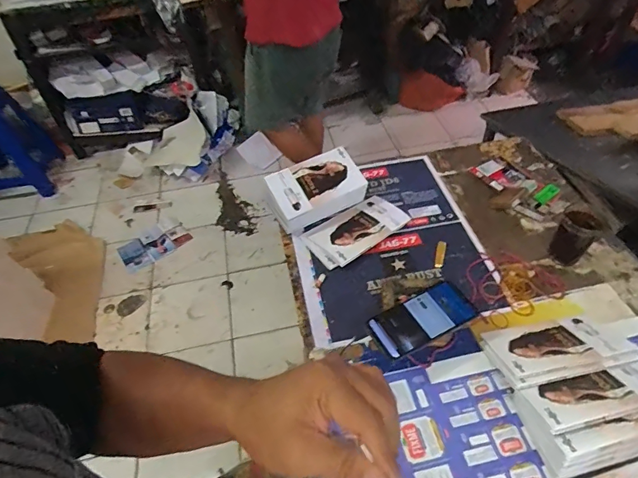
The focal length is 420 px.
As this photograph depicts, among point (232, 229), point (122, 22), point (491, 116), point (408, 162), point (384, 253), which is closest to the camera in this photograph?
point (384, 253)

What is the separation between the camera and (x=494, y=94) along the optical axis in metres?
2.39

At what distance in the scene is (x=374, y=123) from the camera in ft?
7.75

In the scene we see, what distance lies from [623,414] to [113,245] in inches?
76.27

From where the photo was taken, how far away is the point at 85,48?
2.18m

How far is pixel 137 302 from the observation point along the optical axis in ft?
5.52

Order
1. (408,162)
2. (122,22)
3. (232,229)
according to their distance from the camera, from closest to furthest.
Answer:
(408,162)
(232,229)
(122,22)

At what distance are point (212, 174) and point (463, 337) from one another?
175.3 cm

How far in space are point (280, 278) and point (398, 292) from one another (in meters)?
1.08

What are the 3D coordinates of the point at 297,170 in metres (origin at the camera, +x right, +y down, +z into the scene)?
(-0.042, -0.136, 0.833)

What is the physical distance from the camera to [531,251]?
770 millimetres

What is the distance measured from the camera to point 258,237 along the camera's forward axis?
185.6 cm

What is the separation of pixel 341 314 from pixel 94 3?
2.18 metres

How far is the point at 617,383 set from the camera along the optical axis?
544 mm

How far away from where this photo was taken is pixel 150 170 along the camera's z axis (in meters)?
2.21

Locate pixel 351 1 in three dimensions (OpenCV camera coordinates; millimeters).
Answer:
(170, -1236, 2199)

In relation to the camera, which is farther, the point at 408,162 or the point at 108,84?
the point at 108,84

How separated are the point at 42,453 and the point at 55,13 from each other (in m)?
2.43

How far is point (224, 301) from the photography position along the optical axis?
5.474 feet

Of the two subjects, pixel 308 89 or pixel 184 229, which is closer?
pixel 308 89

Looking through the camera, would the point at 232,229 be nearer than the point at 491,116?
No

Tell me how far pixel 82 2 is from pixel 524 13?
2.21 m

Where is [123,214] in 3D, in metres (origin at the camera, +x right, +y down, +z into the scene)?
(-0.954, -0.121, 2.066)
